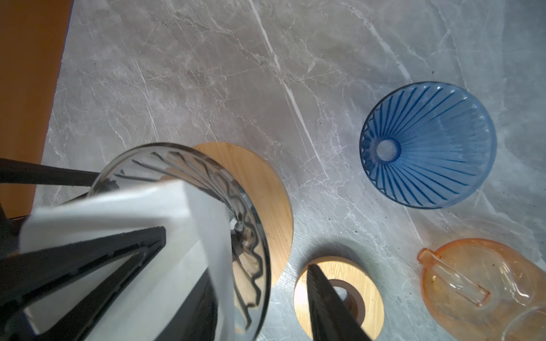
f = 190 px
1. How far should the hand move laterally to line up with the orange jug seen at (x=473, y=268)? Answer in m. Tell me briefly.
Should be 0.230 m right.
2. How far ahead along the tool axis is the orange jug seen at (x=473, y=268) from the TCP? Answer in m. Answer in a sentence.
That'd be 0.077 m.
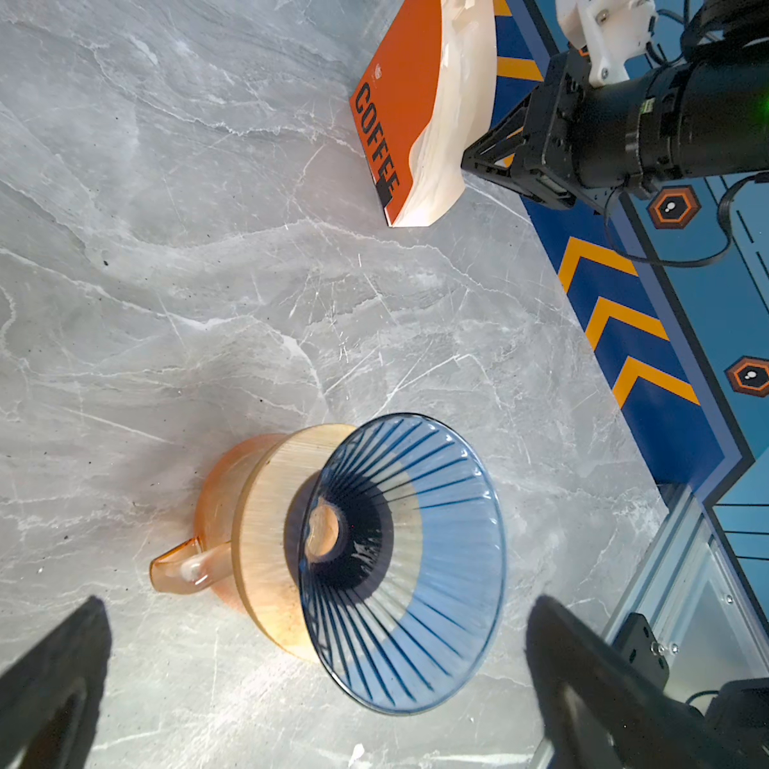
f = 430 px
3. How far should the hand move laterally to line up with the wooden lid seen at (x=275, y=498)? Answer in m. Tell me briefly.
Should be 0.019 m left.
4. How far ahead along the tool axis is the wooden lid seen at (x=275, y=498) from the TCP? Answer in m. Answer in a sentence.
That'd be 0.088 m.
